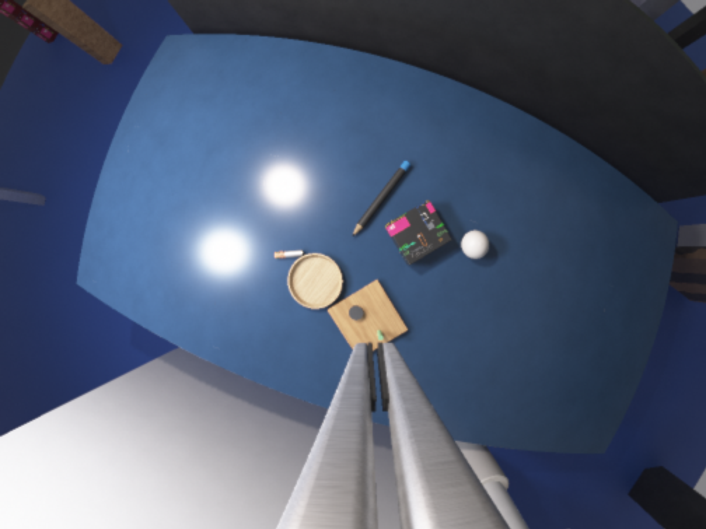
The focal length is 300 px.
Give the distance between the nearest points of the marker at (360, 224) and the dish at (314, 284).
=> Roughly 1.8 inches
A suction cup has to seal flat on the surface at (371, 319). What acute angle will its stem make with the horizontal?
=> Roughly 90 degrees
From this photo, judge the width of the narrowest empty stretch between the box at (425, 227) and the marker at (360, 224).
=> Roughly 0.9 inches
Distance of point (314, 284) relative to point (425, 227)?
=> Roughly 7.3 inches
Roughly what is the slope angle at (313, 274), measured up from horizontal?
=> Roughly 0 degrees
